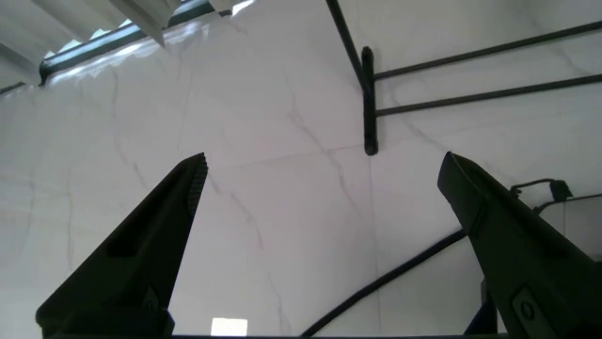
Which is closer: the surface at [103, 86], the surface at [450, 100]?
surface at [450, 100]
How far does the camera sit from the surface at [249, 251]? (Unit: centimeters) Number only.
100.4
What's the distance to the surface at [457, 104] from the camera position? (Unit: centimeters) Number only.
91.1
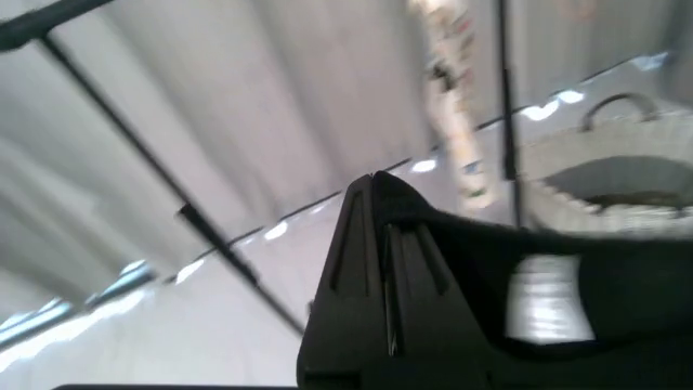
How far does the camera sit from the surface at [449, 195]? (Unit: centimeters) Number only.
151.6
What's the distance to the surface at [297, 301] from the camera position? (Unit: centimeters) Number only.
138.9
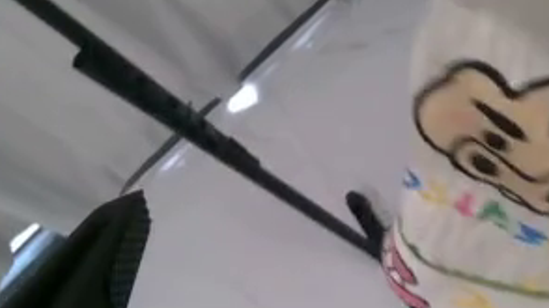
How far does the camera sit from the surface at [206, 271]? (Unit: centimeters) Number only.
145.7
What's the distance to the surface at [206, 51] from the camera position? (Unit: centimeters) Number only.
159.4
